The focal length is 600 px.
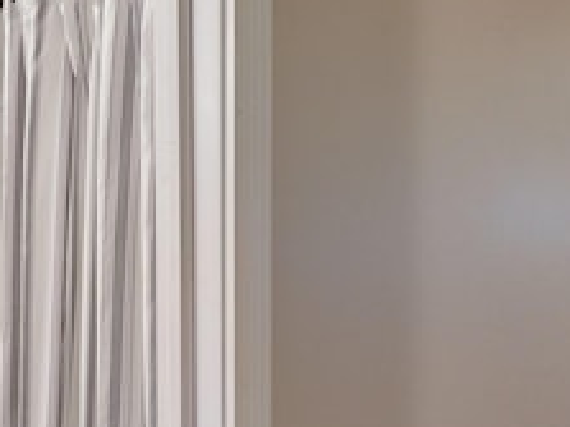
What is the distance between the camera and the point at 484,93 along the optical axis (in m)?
1.10

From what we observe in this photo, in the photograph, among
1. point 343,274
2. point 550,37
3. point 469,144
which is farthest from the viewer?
point 550,37

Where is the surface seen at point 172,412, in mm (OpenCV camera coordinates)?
(-136, 235, 667)

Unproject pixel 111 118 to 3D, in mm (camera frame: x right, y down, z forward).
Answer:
(-359, -185, 1182)

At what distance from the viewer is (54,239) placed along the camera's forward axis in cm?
129

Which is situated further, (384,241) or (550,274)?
(550,274)

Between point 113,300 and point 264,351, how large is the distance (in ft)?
1.93

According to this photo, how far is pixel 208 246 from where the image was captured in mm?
652

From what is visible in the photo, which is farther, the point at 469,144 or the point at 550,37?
the point at 550,37

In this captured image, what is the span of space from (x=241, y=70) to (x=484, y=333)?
0.69m

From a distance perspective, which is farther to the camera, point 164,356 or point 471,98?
point 471,98

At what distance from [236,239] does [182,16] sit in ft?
0.84

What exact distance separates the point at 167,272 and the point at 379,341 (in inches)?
13.3

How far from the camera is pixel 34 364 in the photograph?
1340 mm

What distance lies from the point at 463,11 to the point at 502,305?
1.67 feet

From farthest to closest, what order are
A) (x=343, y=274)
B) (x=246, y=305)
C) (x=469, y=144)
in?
(x=469, y=144) → (x=343, y=274) → (x=246, y=305)

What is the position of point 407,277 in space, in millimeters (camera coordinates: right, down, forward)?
(168, 99, 908)

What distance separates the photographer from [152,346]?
1086mm

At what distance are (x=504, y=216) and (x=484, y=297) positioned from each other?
159 mm

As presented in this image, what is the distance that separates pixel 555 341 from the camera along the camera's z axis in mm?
1361

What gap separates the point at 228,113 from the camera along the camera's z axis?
65 cm

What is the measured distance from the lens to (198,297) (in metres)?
0.66

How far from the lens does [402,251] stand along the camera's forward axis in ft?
2.95
